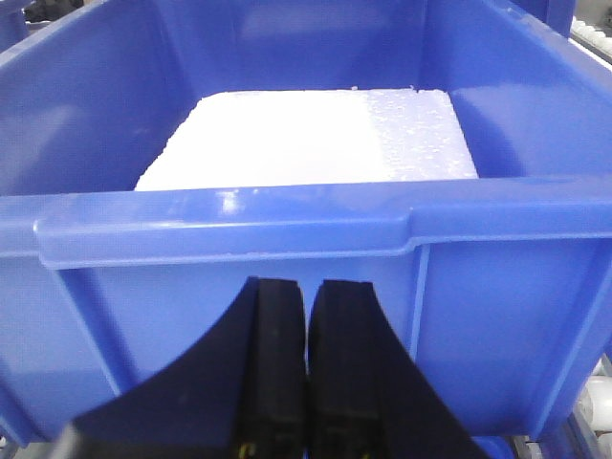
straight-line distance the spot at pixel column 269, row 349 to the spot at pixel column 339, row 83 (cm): 53.6
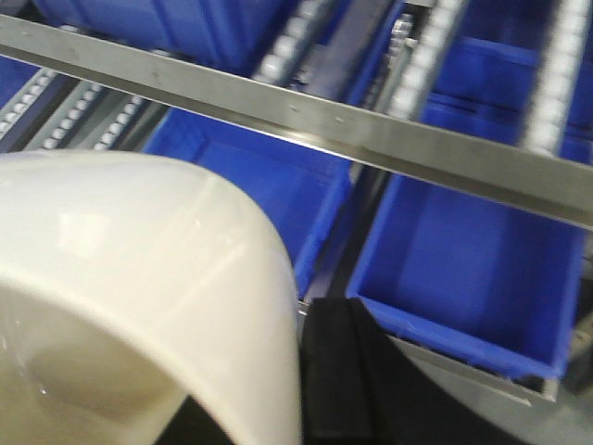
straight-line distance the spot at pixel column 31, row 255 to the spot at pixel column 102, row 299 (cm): 1.4
